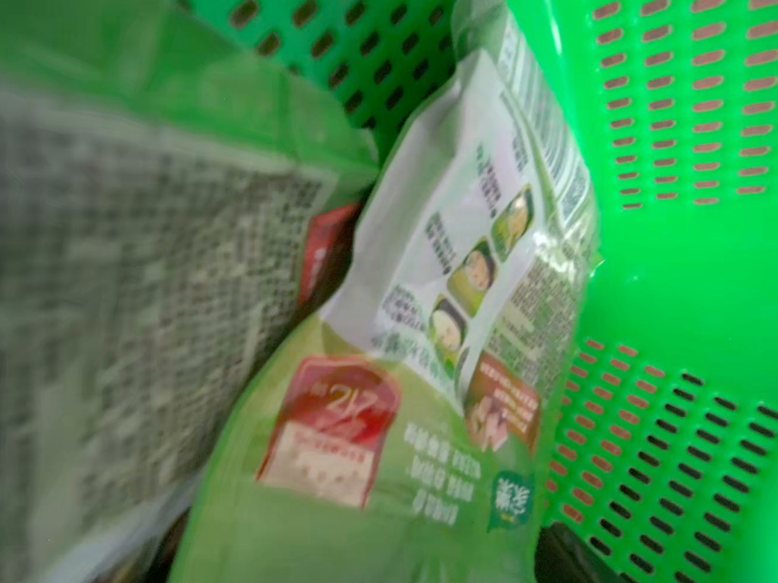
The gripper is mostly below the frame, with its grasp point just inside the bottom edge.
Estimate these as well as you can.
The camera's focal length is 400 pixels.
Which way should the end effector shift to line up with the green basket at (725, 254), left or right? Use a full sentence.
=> To grasp the green basket at (725, 254), the jaws have to slide right.
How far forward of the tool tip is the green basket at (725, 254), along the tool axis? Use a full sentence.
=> The forward offset of the green basket at (725, 254) from the gripper's fingertips along the gripper's axis is 88 mm.
